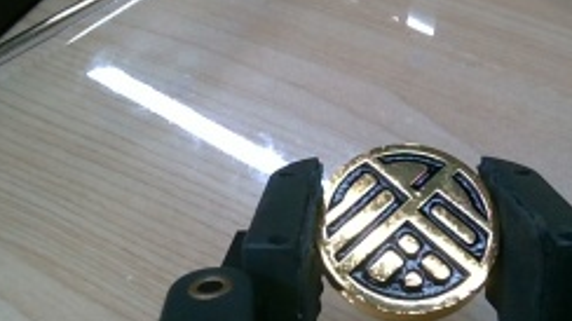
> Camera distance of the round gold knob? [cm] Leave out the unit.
8.5
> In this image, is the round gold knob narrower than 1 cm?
No
